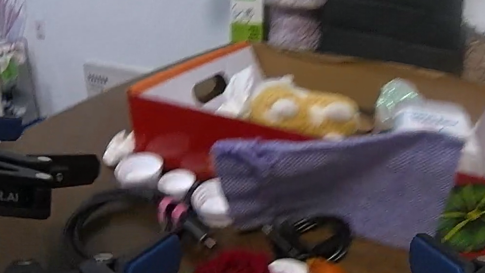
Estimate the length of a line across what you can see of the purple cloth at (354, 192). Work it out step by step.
Physical size ≈ 13.9 cm
Opposite edges: (225, 199), (452, 187)
Size in the image = √((452 − 225)² + (199 − 187)²) = 227 px
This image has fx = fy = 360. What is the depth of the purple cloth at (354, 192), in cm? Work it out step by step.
Depth = focal length × physical size / size in the image = 360 × 13.9 / 227 = 22.0 cm
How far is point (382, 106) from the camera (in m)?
0.38
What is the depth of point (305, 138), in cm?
23.5
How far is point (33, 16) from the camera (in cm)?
126.4
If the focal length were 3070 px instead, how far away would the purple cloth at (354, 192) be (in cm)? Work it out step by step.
Depth = focal length × physical size / size in the image = 3070 × 13.9 / 227 = 188.0 cm
